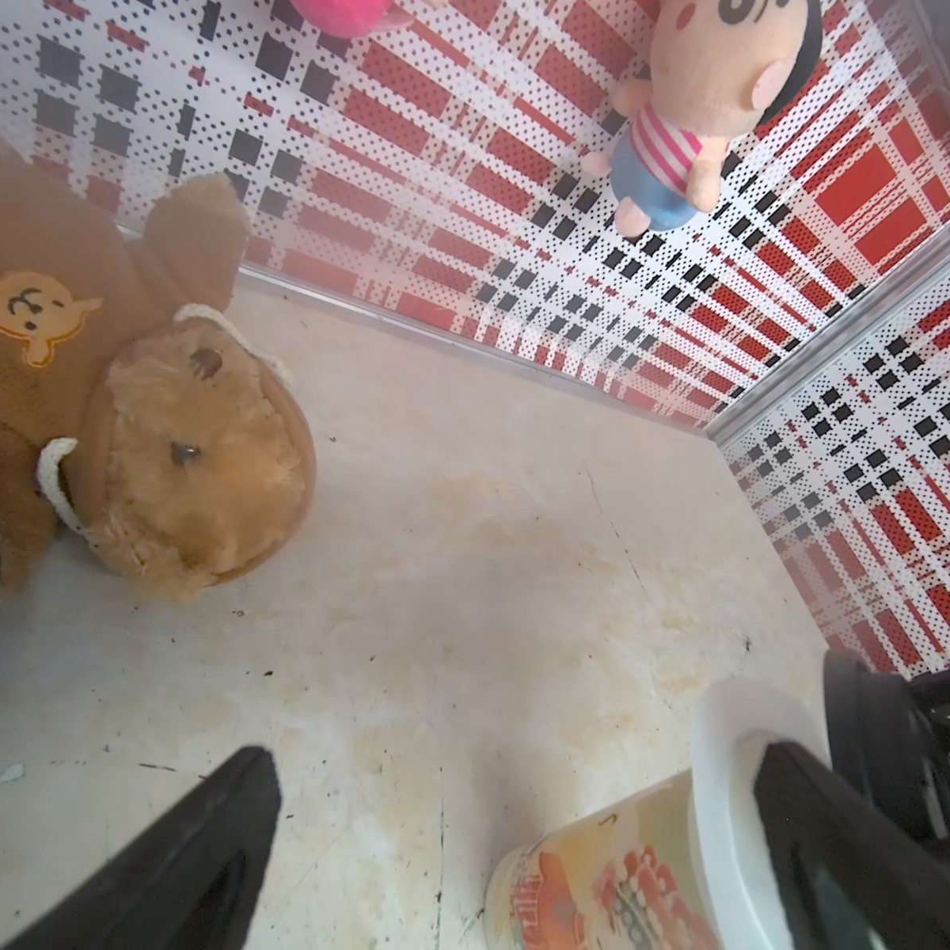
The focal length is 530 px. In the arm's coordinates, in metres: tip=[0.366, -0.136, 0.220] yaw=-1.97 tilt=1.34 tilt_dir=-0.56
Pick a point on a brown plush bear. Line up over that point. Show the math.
Brown plush bear: pixel (14, 328)
Spot straight below the gripper: (214, 945)
Error right in the image: about -0.165 m
Error up in the image: about 0.163 m
Image right, in the arm's axes = (cos(yaw), sin(yaw)) = (cos(-1.97), sin(-1.97)) = (-0.389, -0.921)
Image up, in the arm's axes = (-sin(yaw), cos(yaw)) = (0.921, -0.389)
Move = error right * image right + error up * image up = -0.165 * (-0.389, -0.921) + 0.163 * (0.921, -0.389) = (0.214, 0.089) m
Goal = tip + move = (0.366, -0.136) + (0.214, 0.089) = (0.580, -0.047) m
Length of the move = sqrt(0.214^2 + 0.089^2) = 0.232 m
Lined up already (within 0.02 m)? 0.232 >= 0.02, so no
